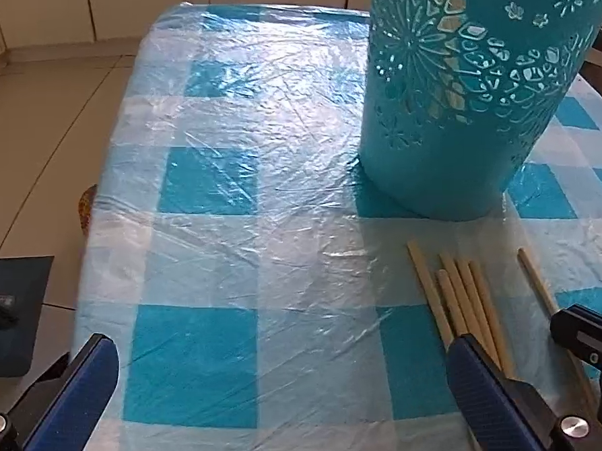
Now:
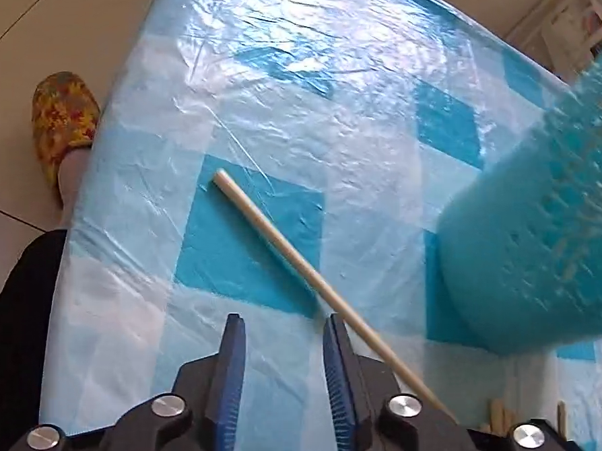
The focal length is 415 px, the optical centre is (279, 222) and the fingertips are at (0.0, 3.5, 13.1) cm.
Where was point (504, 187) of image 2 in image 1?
[369, 86]
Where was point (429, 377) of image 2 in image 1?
[366, 242]
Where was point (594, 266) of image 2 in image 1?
[418, 85]
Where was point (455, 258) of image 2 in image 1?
[366, 157]
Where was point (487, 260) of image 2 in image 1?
[376, 140]
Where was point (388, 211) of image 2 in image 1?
[310, 147]
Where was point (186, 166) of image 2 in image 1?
[158, 155]
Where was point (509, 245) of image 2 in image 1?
[379, 117]
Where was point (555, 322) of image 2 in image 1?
[440, 152]
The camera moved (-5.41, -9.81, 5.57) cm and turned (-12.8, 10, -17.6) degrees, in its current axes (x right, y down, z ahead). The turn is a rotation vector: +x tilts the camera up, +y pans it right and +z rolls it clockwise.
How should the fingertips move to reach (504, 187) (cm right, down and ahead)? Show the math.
In image 1: (369, 86)
Lens distortion: significant, but it mostly cancels in the depth
Corrected for the turn = (369, 86) rotated by (12.8, -10, 17.6) degrees = (355, 7)
Shift in y = 7 - 187 = -180 px
Pixels from centre = 7 - 222 = -215 px
Depth = (focal length × move down - pixels from centre × move ahead) / shift = (415 × (-9.81) - (-215) × 5.57) / (-180) = (-4071.15 - (-1197.55)) / (-180) = -2873.6 / (-180) = 16.0 cm
Right of the camera ≈ 9.8 cm
Down from the camera ≈ -1.5 cm
From the fingertips = (right, down, depth) - fingertips = (9.8, -1.5, 16.0) - (0.0, 3.5, 13.1) = (9.8, -5.0, 2.9) cm
Would closing now pinch that exact spot? no
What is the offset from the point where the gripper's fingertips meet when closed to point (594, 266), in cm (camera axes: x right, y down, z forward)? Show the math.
In image 1: (418, 85)
Lens distortion: too large to triangulate
Depth by eye ≈ 11.4 cm
Right of the camera ≈ 11.0 cm
Down from the camera ≈ 1.6 cm
From the fingertips = (right, down, depth) - fingertips = (11.0, 1.6, 11.4) - (0.0, 3.5, 13.1) = (11.0, -1.9, -1.7) cm
Would closing now pinch that exact spot? no
